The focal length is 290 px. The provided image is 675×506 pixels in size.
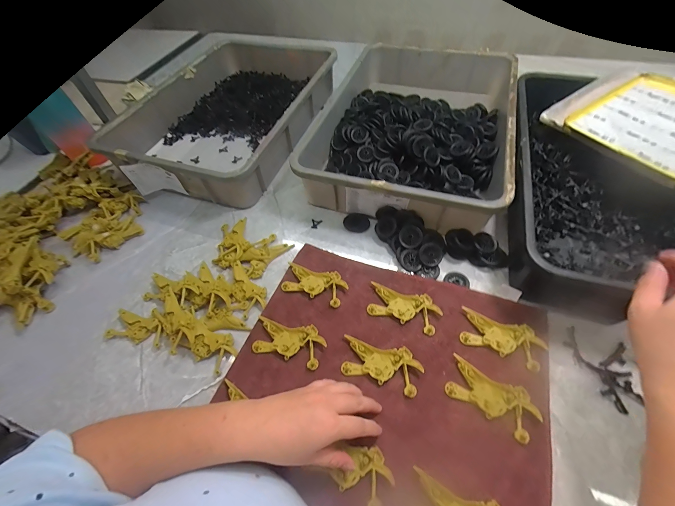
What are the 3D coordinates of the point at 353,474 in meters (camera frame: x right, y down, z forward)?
(0.018, 0.244, 0.321)

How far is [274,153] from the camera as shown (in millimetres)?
574

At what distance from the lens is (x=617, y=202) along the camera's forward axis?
1.764 ft

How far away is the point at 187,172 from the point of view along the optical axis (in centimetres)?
54.8

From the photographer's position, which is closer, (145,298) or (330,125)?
(145,298)

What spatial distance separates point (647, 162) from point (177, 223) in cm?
81.9

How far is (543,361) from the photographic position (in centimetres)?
37.4

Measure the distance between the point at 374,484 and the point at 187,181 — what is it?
58.3 centimetres

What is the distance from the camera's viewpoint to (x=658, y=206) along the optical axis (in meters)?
0.50

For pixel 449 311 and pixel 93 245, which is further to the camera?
pixel 93 245

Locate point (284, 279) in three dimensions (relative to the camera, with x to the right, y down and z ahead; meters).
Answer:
(-0.088, 0.043, 0.481)

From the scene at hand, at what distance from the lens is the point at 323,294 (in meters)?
0.45

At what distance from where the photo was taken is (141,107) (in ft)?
2.22

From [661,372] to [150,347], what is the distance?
0.58 metres

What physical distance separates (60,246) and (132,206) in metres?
0.15

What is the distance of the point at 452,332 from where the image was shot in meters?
0.41

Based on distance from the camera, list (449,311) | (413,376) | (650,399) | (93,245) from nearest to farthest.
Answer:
(650,399) < (413,376) < (449,311) < (93,245)

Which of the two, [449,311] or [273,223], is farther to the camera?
[273,223]

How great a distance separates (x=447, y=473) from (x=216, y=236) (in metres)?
0.50

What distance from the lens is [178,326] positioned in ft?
1.37

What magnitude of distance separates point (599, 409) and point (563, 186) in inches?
14.56

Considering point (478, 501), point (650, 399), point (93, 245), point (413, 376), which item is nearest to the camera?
point (650, 399)

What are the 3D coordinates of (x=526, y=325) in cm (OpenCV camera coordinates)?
(25.7, 9.9, 39.7)
